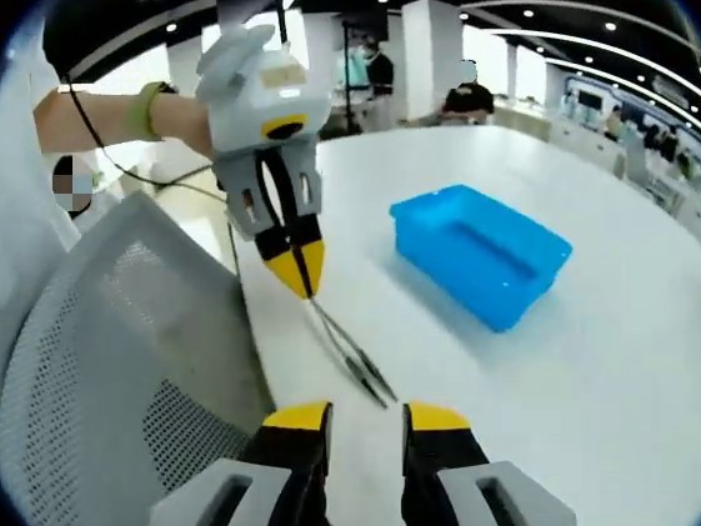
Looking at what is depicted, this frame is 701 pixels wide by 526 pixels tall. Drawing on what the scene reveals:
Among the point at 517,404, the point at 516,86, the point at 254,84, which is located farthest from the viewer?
the point at 516,86

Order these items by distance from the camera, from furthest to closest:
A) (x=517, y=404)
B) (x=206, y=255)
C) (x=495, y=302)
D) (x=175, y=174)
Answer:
(x=175, y=174) → (x=206, y=255) → (x=495, y=302) → (x=517, y=404)

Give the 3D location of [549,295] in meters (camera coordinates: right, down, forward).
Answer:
(0.209, 0.032, 0.221)

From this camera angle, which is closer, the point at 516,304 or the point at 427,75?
the point at 516,304

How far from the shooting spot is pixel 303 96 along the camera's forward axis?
0.122 m

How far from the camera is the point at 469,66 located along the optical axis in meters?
1.795

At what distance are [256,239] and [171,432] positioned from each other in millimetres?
156

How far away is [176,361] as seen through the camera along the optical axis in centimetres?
16.7

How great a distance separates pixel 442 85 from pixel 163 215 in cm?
427.5

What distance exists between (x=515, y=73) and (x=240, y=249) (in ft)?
21.221

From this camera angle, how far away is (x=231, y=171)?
169mm

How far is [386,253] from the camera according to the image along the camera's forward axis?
11.82 inches

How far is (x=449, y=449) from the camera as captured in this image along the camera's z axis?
6.1cm

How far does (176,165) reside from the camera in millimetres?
3346

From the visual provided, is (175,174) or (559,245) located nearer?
(559,245)

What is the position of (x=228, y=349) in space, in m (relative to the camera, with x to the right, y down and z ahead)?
(-0.115, 0.079, 0.218)

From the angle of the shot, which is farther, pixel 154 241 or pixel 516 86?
pixel 516 86

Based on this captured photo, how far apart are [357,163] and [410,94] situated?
4.119 metres

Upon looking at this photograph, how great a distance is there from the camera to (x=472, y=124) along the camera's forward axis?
1999 mm

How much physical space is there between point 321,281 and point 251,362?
10.9cm

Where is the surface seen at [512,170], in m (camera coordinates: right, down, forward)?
(0.372, -0.220, 0.504)

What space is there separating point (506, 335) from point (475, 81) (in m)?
2.619

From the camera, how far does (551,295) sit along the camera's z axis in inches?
8.69
